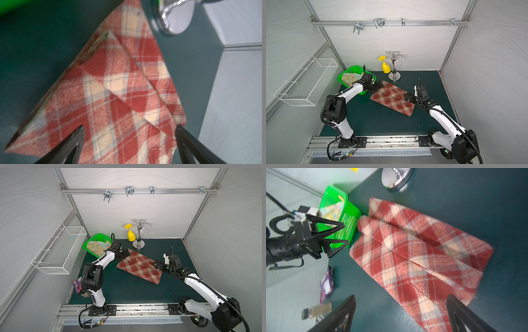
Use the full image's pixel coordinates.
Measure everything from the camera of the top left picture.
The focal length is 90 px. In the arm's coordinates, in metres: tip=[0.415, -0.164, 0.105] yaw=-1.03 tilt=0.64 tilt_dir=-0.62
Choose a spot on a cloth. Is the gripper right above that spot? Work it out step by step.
Cloth: at (113, 85)
Going straight down, the gripper lands at: (102, 99)
Offset right in the image ≈ 0.017 m
Offset up in the image ≈ 0.026 m
Image right, in the arm's axes = (cos(yaw), sin(yaw)) = (cos(-1.03), sin(-1.03)) = (0.515, -0.857)
Image up, in the arm's axes = (-sin(yaw), cos(yaw)) = (0.857, 0.515)
Move = offset right * image right + offset up * image up = 0.017 * (0.515, -0.857) + 0.026 * (0.857, 0.515) = (0.031, -0.001) m
Target = tip + move = (0.415, -0.164) + (0.031, -0.001) = (0.446, -0.165) m
Length of the move = sqrt(0.031^2 + (-0.001)^2) = 0.031 m
Lined up (within 0.02 m)? 0.031 >= 0.02, so no
